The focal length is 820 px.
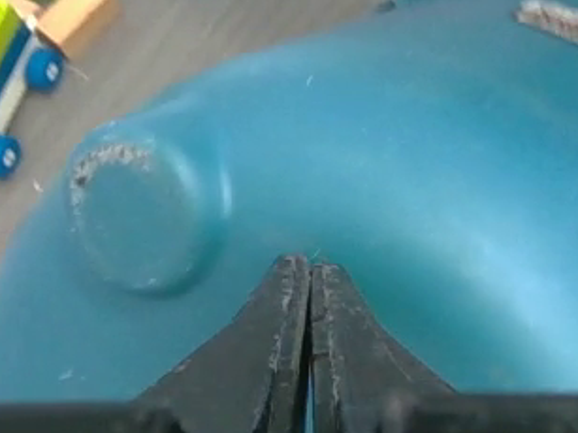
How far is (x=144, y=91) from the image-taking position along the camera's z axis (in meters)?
0.536

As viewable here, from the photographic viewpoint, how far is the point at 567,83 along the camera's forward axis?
22.4cm

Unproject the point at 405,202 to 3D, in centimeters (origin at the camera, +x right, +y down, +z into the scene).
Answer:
(2.4, -0.3, 16.3)

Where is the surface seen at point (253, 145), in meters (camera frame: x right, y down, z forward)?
(-0.007, -0.015, 0.173)

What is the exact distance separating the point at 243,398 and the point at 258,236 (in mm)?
88

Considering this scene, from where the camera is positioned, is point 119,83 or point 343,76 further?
point 119,83

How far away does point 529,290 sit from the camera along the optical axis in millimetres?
160

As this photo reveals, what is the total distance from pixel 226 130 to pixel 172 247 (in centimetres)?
2.8

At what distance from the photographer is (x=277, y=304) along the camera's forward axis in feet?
0.386

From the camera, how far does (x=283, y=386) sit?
9.1cm

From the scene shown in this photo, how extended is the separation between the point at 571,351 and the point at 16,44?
437 mm

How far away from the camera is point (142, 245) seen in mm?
178

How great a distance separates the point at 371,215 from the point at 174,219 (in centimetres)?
4.2

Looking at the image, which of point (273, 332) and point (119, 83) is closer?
point (273, 332)

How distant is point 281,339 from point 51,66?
1.535ft

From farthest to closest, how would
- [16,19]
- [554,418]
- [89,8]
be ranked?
[89,8], [16,19], [554,418]

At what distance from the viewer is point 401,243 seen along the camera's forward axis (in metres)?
0.162

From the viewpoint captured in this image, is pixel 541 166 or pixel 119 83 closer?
pixel 541 166

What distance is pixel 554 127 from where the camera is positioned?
0.190m

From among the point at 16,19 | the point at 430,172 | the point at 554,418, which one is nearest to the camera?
the point at 554,418

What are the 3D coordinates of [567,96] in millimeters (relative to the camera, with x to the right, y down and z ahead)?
(75, -32, 214)

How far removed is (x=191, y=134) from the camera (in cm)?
17.6

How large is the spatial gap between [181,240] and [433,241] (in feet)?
0.172
